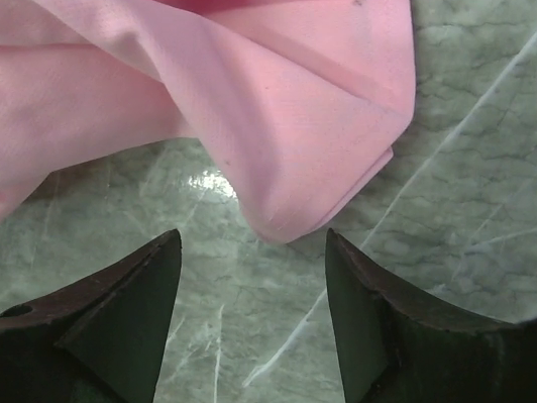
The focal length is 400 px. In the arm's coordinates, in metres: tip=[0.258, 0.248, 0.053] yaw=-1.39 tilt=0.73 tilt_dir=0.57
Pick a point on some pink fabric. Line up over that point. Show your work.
Pink fabric: at (77, 58)
Where the gripper would land: (264, 231)
Offset right in the image: about -0.065 m
Offset up in the image: about 0.068 m
Image right, in the arm's axes = (cos(yaw), sin(yaw)) = (cos(-1.39), sin(-1.39)) = (0.180, -0.984)
Image up, in the arm's axes = (-sin(yaw), cos(yaw)) = (0.984, 0.180)
Move = offset right * image right + offset up * image up = -0.065 * (0.180, -0.984) + 0.068 * (0.984, 0.180) = (0.055, 0.076) m
New position = tip + move = (0.258, 0.248) + (0.055, 0.076) = (0.313, 0.324) m
Distance to move = sqrt(0.055^2 + 0.076^2) = 0.094 m
Already lined up (within 0.02 m)? 0.094 >= 0.02, so no
